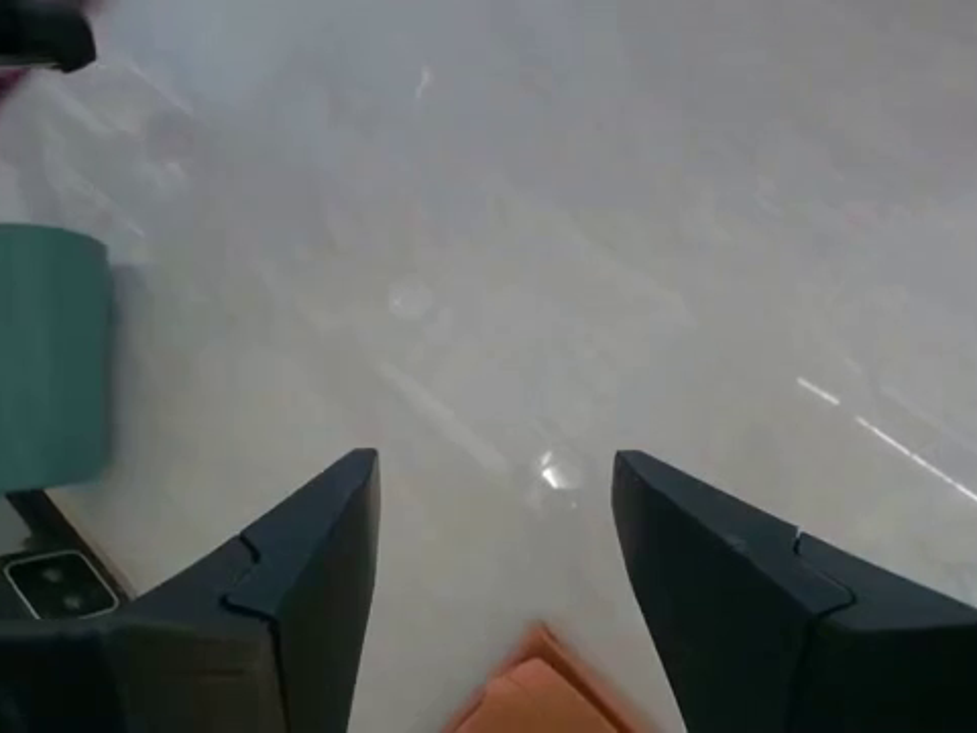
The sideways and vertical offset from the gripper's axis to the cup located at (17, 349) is 22.3 cm to the left and 5.0 cm down.
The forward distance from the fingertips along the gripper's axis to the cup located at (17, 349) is 20.7 cm.
